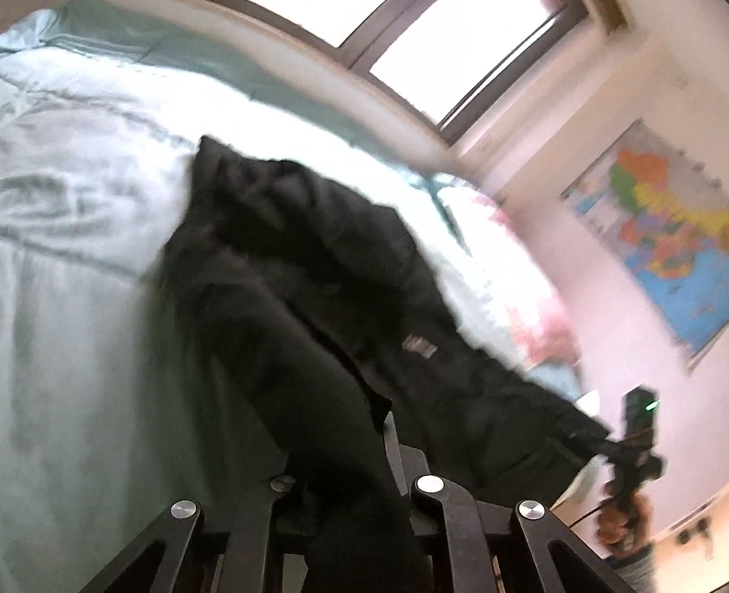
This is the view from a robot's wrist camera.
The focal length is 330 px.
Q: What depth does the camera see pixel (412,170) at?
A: 123.3 centimeters.
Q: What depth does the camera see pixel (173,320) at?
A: 21.2 centimeters.
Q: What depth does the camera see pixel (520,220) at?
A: 134.2 centimeters.
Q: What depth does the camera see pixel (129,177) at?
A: 27.6 centimeters.
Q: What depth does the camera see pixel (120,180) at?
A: 26.4 centimeters.
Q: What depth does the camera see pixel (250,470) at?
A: 16.6 centimeters.
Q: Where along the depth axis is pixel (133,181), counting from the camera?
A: 27.7 centimeters.
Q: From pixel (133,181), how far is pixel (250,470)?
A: 31.4 centimeters.
